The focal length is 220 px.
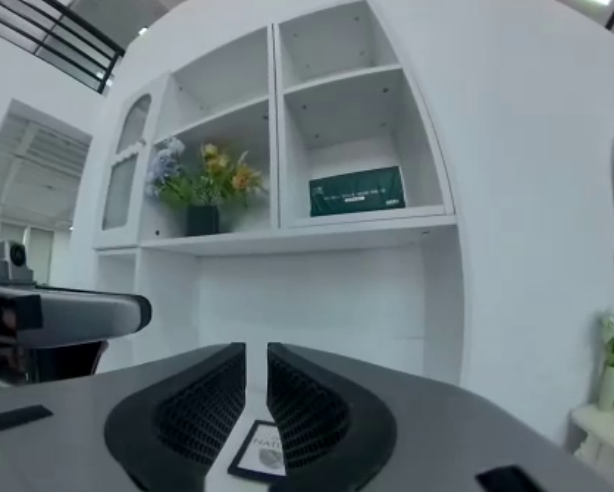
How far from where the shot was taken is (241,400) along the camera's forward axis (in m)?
0.103

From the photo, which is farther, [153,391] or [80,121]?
[80,121]

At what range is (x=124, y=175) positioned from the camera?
538mm

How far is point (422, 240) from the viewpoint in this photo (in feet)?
1.479

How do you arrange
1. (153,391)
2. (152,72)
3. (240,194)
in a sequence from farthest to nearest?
(152,72), (240,194), (153,391)

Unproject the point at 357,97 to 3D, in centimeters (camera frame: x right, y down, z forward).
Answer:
(12.5, -32.9, 44.3)

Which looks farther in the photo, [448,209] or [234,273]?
[234,273]

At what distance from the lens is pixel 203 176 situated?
1.751ft

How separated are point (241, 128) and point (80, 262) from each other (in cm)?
146.7

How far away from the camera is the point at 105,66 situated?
1307 millimetres

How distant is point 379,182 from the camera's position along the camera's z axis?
14.11 inches

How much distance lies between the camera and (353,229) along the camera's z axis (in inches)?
13.86

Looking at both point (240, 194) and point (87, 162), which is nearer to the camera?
point (240, 194)

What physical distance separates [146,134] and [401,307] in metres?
0.878

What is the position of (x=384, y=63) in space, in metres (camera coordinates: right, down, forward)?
(0.224, -0.471, 0.479)

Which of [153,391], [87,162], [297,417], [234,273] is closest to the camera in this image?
[153,391]

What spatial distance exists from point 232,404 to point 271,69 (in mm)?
612

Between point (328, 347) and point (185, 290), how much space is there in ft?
1.517

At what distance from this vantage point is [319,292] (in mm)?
588

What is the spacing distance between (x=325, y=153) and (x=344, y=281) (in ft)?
1.214

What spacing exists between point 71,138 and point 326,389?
258.2 cm

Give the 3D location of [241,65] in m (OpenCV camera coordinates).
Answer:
(-0.197, -0.611, 0.589)

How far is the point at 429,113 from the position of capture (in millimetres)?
337
